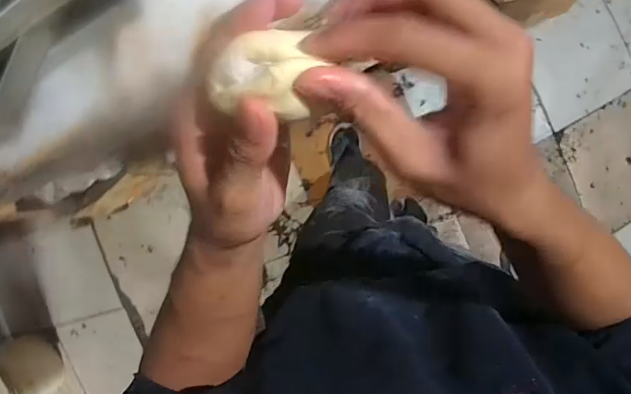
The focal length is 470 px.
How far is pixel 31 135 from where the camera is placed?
0.607m

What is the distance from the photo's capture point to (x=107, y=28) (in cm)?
56.2

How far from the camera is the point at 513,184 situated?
204 mm

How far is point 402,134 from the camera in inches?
7.70

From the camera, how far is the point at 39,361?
1.553 meters

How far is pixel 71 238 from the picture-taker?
1.509 meters

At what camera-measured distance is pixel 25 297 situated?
155.5 cm

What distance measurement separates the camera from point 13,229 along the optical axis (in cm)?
154.1
